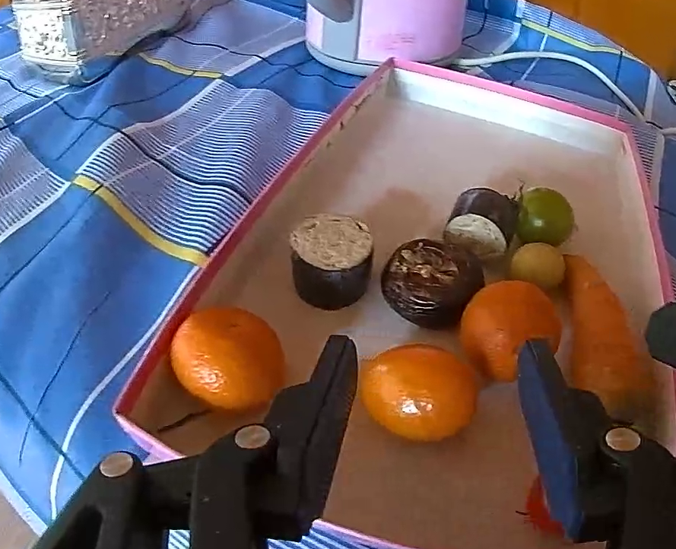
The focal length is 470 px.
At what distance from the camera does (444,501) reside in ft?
0.48

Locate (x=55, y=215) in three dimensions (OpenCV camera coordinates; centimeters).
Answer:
(-16.9, -2.8, 23.8)

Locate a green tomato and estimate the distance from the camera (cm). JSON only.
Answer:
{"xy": [546, 214], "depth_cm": 20.9}

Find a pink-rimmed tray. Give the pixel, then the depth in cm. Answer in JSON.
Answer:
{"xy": [287, 182], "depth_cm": 22.2}

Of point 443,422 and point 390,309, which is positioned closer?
point 443,422

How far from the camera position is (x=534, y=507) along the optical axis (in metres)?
0.14

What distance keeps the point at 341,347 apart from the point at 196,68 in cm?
34.3

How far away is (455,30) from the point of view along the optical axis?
352mm

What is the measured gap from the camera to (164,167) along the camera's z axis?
0.884 feet

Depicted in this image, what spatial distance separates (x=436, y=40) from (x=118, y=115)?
25.6 cm

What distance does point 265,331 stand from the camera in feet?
0.53

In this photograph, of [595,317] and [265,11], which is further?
[265,11]

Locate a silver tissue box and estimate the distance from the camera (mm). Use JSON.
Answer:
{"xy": [101, 11], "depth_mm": 332}

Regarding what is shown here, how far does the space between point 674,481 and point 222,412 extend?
133mm

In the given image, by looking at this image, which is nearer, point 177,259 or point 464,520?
point 464,520

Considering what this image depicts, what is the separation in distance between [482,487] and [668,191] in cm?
26.9

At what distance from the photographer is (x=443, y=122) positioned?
0.31 metres

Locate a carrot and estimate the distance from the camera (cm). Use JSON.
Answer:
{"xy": [599, 327], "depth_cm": 17.0}

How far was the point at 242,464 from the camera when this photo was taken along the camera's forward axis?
0.07m

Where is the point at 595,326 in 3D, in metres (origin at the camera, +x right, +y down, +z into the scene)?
(0.105, 0.024, 0.172)

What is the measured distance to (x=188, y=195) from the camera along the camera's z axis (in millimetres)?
252
